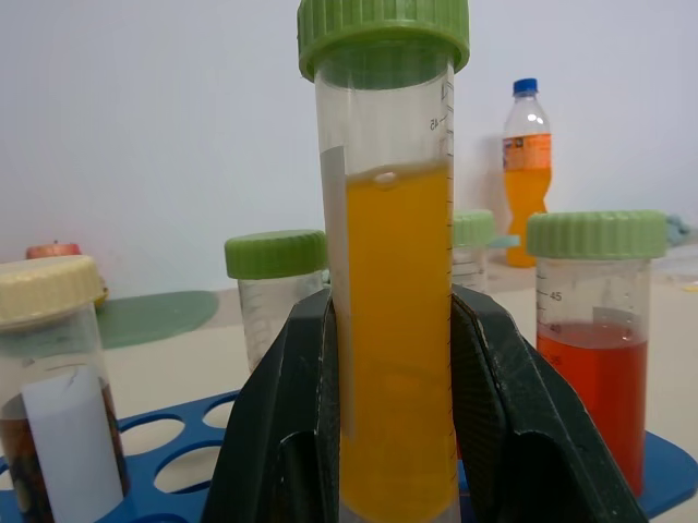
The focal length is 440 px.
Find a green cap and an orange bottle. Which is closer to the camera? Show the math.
Green cap: pixel (614, 234), depth ~ 10.9 cm
Orange bottle: pixel (527, 130), depth ~ 56.2 cm
Depths: 10.9 < 56.2
Closer: green cap
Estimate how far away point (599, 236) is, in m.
0.11
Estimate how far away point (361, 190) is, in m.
0.08
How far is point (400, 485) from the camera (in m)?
0.09
